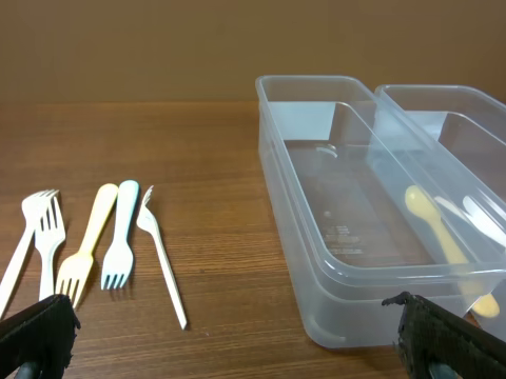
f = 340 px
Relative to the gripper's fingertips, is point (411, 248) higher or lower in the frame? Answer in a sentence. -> Point (411, 248) is higher in the frame.
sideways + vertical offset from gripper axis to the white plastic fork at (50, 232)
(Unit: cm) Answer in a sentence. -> Go 18.2 centimetres left and 10.9 centimetres down.
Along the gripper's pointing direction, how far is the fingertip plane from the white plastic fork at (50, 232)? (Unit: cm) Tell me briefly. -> 20.6 centimetres along the approach axis.
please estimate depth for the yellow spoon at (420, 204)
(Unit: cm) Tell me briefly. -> Around 33.2 centimetres.
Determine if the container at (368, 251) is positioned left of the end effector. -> No.
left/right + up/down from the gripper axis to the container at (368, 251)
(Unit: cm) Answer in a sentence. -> Move the gripper 12.5 centimetres right and 12.6 centimetres down.
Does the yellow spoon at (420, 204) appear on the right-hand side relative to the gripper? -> Yes.
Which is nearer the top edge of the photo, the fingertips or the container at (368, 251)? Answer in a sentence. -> The container at (368, 251) is closer to the top edge than the fingertips.
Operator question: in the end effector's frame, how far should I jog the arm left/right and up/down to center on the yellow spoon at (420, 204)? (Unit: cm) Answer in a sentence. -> Shift 17.7 centimetres right and 8.7 centimetres down.
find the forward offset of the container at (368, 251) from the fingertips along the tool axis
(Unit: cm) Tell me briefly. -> About 20.0 centimetres along the axis.
